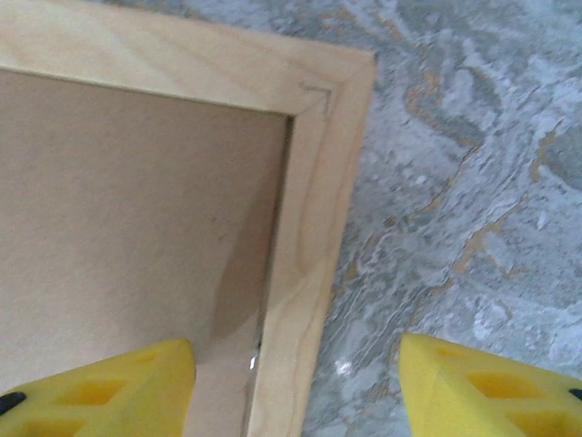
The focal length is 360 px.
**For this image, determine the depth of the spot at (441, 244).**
4.0in.

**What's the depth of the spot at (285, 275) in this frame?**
3.9in.

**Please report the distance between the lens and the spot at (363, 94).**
3.4in.

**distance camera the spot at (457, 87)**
3.5in.

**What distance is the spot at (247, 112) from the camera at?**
3.5in.

